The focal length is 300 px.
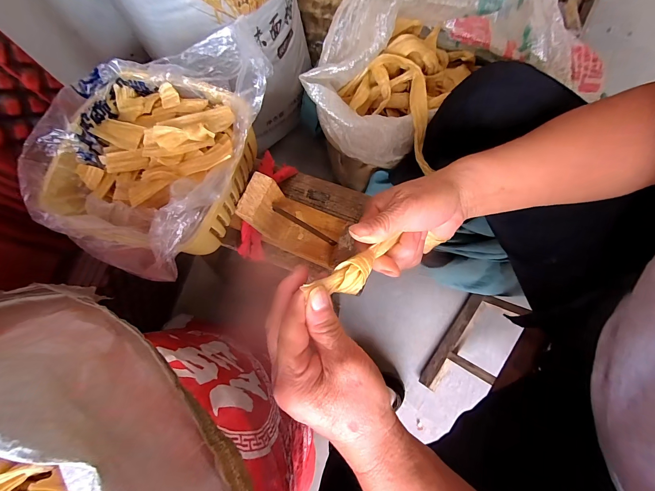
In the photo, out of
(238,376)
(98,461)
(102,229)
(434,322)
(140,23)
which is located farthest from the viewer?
(434,322)

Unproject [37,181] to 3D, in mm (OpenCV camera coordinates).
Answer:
(-280, -62, 291)

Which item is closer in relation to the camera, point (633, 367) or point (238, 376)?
point (633, 367)

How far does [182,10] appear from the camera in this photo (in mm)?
437

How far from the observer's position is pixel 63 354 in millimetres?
175

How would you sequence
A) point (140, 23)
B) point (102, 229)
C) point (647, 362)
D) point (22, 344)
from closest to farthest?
1. point (22, 344)
2. point (647, 362)
3. point (102, 229)
4. point (140, 23)

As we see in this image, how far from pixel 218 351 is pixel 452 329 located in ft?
1.71

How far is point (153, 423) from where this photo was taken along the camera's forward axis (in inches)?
7.51

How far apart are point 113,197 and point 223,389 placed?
22.7 cm

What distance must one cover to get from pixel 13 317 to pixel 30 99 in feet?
0.83

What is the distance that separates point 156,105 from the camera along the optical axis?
325 mm

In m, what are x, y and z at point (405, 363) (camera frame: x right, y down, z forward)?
(0.176, 0.266, 0.678)

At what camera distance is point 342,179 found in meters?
0.68

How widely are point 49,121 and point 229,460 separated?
34.4 cm

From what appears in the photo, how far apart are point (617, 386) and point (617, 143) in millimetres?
204

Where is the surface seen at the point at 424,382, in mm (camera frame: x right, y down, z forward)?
(207, 294, 645)

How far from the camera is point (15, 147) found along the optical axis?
12.61 inches

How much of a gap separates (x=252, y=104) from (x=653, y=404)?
0.41 m

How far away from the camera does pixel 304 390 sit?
18.9 centimetres

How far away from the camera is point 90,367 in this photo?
18.2cm

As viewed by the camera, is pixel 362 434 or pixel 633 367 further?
pixel 633 367

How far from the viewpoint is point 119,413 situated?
0.17 metres

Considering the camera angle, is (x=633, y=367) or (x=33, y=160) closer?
(x=633, y=367)
